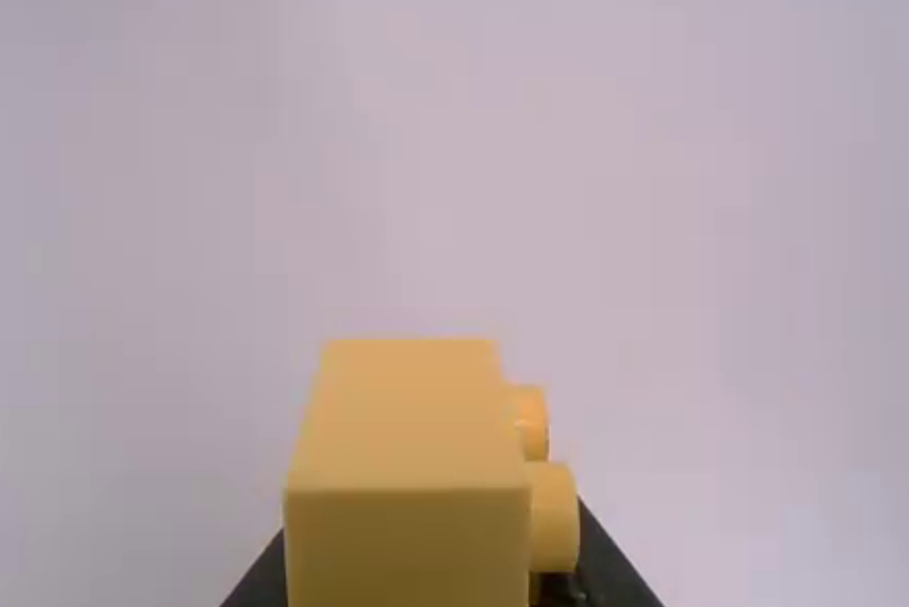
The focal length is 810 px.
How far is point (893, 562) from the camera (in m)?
0.239
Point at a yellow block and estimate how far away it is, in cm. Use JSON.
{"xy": [412, 496], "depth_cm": 6.7}
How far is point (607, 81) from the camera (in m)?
0.317
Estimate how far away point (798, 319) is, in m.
0.273
